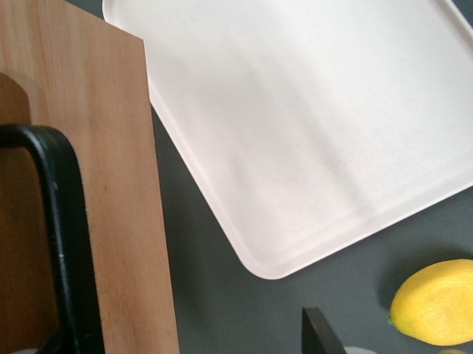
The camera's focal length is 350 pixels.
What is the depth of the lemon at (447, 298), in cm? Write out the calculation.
Actual size ≈ 6.3 cm
Endpoints: (447, 261), (447, 345)
Size in pixels = 345 - 261 = 84 px
Distance = focal length × actual size / size in pixels = 350 × 6.3 / 84 = 26.2 cm
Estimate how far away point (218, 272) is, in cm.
39.1
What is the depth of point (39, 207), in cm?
14.1
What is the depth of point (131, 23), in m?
0.40
